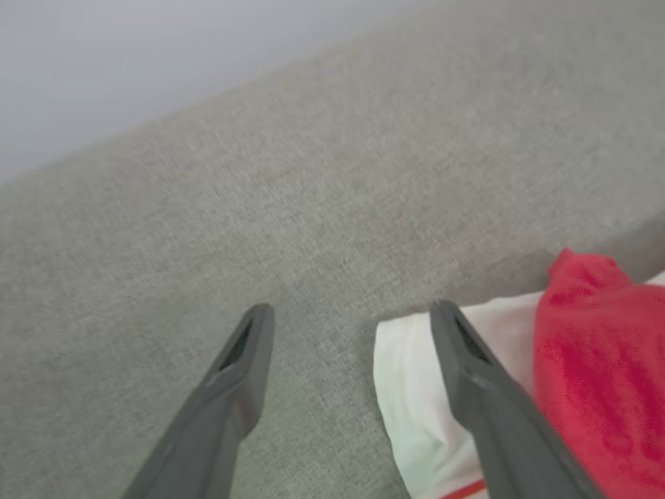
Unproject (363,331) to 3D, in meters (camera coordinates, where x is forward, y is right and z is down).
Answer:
(0.187, 0.014, 0.039)

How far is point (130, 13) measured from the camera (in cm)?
28.2

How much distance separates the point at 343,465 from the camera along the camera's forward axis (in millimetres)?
165

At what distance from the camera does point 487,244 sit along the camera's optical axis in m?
0.21

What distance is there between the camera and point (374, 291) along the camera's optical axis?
195mm

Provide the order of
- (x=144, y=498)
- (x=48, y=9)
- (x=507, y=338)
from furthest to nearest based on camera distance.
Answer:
(x=48, y=9) > (x=507, y=338) > (x=144, y=498)

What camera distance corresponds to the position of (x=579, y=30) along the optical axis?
0.990 ft

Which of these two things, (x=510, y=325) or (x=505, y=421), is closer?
(x=505, y=421)

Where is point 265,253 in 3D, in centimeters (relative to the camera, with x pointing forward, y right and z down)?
(19.9, -3.4, 0.2)

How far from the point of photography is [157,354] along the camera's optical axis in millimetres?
175

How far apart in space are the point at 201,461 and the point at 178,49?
13.20 inches

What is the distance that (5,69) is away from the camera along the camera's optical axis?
0.884ft

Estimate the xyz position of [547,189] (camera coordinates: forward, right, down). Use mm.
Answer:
(231, 130, -36)

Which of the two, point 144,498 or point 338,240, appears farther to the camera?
point 338,240

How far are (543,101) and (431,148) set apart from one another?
0.10 meters

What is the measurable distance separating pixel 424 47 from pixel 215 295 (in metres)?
0.21

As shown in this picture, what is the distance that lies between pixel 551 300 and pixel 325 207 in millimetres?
117

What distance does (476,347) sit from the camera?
0.277ft

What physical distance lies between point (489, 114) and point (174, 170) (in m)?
0.20

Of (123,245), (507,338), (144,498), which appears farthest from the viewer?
(123,245)

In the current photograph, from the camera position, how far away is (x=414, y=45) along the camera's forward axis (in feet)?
0.86

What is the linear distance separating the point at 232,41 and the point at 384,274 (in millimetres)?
258

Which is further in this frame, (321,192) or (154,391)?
(321,192)
